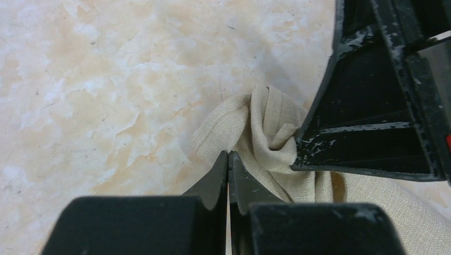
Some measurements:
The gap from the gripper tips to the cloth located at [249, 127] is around 3.2 cm.
